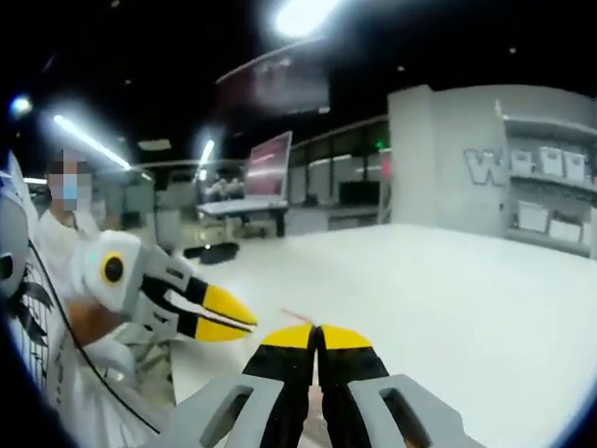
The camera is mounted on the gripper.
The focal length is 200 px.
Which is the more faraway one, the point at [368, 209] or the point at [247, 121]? point at [368, 209]
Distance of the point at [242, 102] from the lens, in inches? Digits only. 28.3
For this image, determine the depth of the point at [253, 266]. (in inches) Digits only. 17.4
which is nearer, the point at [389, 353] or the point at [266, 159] point at [389, 353]
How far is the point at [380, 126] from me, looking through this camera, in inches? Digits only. 123.8
